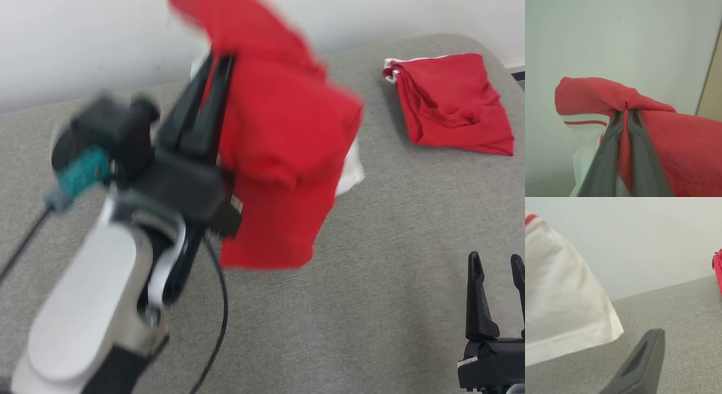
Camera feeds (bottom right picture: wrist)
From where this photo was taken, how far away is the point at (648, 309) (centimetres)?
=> 41.9
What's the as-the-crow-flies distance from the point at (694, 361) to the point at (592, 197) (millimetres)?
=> 435
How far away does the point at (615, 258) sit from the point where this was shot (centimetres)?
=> 65.0
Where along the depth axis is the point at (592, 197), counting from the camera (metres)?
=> 0.614
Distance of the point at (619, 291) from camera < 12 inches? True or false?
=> false
